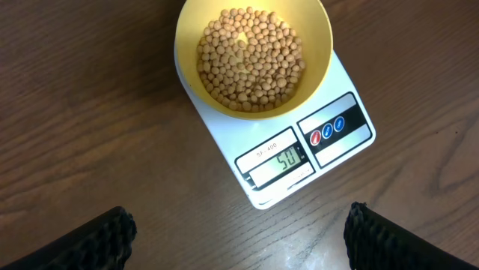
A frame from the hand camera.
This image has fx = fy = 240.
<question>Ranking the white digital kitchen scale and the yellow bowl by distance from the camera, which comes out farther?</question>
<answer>Of the white digital kitchen scale and the yellow bowl, the one sitting further away is the white digital kitchen scale.</answer>
